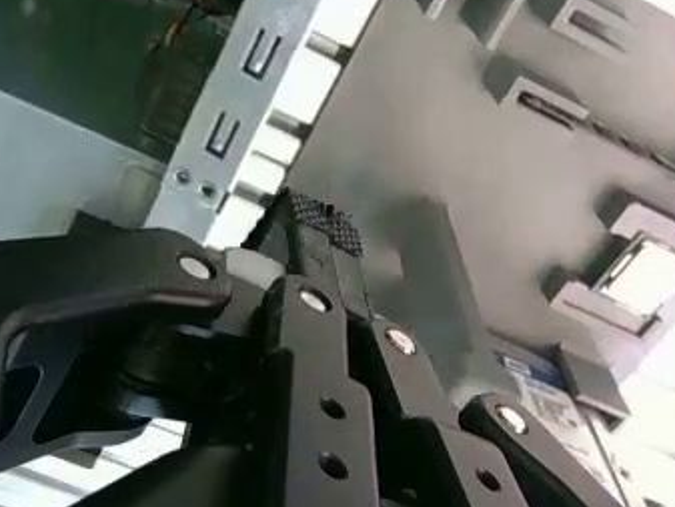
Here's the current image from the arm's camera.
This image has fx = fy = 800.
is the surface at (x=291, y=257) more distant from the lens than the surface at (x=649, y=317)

No.

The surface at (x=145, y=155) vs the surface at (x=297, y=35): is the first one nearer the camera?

No.

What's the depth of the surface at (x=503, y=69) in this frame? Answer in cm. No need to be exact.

It's about 35 cm away.

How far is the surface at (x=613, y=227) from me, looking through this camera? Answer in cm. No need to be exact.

Maybe 39 cm.

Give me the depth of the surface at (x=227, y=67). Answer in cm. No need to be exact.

I'd say 18 cm.

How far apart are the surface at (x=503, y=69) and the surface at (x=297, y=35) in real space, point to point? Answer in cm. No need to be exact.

I get 19 cm.

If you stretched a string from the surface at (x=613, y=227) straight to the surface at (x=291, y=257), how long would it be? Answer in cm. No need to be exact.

roughly 27 cm

